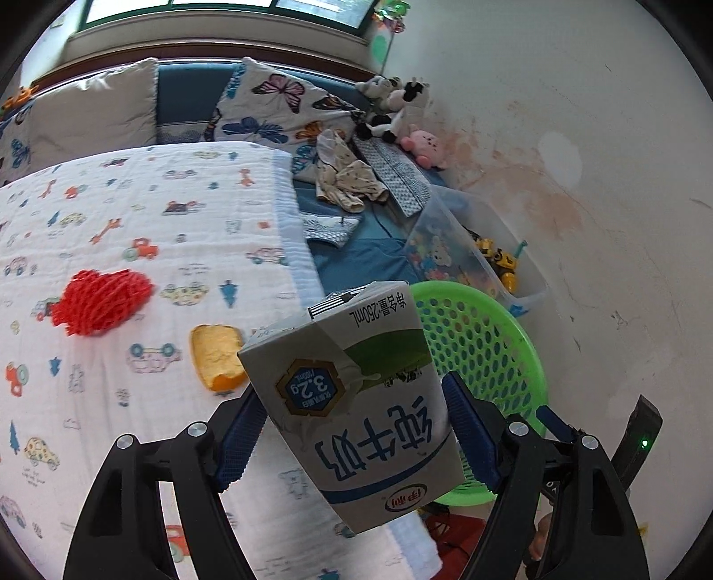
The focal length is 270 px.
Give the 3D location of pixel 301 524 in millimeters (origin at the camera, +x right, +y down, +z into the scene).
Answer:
(-43, 175, 162)

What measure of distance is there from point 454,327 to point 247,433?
0.363m

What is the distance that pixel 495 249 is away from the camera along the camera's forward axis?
866 mm

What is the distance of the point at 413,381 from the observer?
0.097m

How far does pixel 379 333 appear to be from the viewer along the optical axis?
93mm

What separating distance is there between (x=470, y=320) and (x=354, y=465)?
1.075ft

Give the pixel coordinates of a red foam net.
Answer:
(104, 301)

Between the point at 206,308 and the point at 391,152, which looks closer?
the point at 206,308

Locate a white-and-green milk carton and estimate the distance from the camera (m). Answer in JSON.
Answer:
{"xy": [356, 401], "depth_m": 0.094}

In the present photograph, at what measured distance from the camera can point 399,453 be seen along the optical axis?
0.098 metres

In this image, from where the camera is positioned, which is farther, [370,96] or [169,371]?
[370,96]

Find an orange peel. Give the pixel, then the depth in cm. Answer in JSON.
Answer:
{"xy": [216, 357], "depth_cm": 19.2}

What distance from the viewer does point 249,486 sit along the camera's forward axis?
0.166 metres

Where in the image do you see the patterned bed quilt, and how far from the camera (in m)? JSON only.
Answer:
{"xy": [133, 214], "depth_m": 0.247}

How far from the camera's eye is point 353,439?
0.095 m

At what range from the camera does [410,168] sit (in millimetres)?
953

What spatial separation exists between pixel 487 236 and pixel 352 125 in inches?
29.25

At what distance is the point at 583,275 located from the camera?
625 mm

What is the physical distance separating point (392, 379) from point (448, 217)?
0.697 meters

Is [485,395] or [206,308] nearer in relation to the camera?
[206,308]

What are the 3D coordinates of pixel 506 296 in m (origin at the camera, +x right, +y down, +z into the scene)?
(0.361, -0.017, 0.585)
